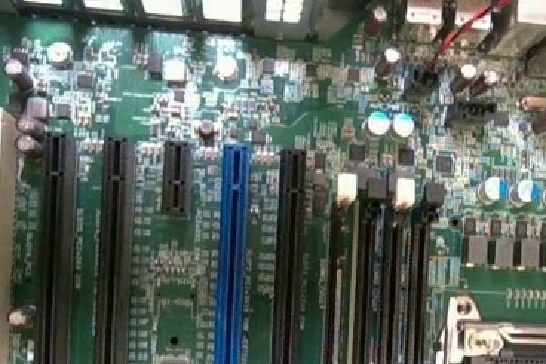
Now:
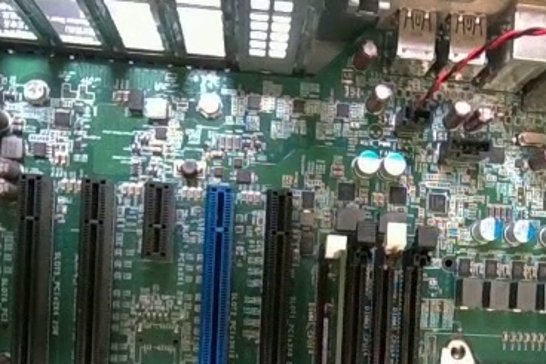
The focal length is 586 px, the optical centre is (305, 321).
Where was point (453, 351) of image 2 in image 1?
[459, 307]
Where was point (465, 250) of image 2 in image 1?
[470, 210]
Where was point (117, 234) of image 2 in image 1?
[137, 192]
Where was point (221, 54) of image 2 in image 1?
[238, 19]
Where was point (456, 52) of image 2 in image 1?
[462, 17]
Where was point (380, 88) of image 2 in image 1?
[390, 52]
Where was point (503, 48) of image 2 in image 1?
[508, 11]
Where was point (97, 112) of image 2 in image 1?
[118, 74]
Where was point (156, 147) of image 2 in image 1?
[175, 109]
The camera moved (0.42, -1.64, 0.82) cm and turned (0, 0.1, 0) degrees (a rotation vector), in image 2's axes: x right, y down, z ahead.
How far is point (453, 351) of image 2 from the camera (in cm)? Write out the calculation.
In image 1: (459, 307)
Lens distortion: small
Without the rotation = (459, 307) rotated by (0, -0.1, 0) degrees = (458, 307)
Parallax in y = 307 - 351 = -44 px
Pixels from centre = 307 - 321 = -14 px
Depth = (focal length * move down - pixels from centre * move ahead) / parallax = (586 * (-1.64) - (-14) * 0.82) / (-44) = (-961.04 - (-11.48)) / (-44) = -949.56 / (-44) = 21.6 cm
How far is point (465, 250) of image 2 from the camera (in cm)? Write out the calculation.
In image 1: (470, 210)
Lens distortion: small
Without the rotation = (470, 210) rotated by (0, -0.1, 0) degrees = (469, 210)
Parallax in y = 210 - 250 = -40 px
Pixels from centre = 210 - 321 = -111 px
Depth = (focal length * move down - pixels from centre * move ahead) / parallax = (586 * (-1.64) - (-111) * 0.82) / (-40) = (-961.04 - (-91.02)) / (-40) = -870.02 / (-40) = 21.8 cm
